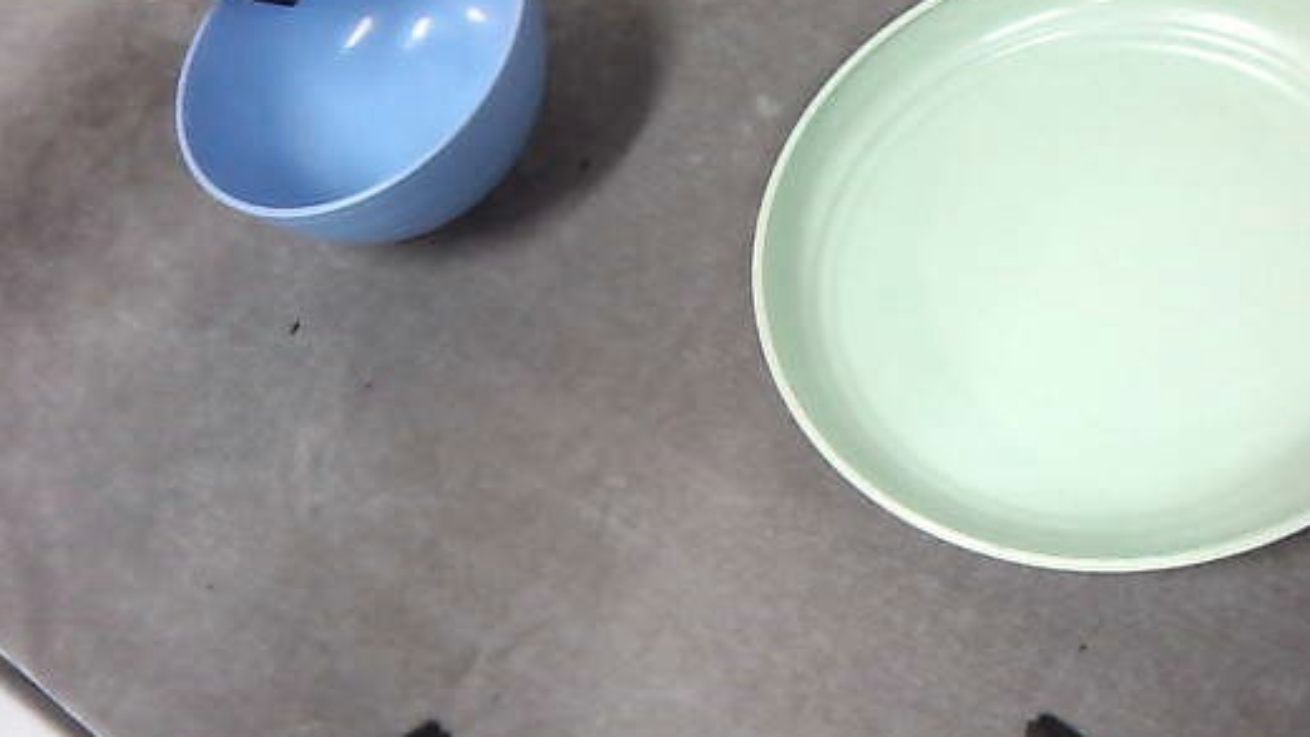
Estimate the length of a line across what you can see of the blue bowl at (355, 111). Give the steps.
Actual span ≈ 12.6 cm
Edges: (187, 62), (544, 62)
Span in the image = 544 - 187 = 357 px
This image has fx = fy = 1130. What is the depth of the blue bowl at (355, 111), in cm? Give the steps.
Distance = focal length · actual span / span in the image = 1130 · 12.6 / 357 = 39.9 cm
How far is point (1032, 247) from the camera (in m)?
0.348
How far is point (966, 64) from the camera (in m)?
0.367
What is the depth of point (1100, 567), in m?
0.297
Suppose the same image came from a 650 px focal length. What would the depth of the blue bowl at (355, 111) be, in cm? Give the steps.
Distance = focal length · actual span / span in the image = 650 · 12.6 / 357 = 22.9 cm
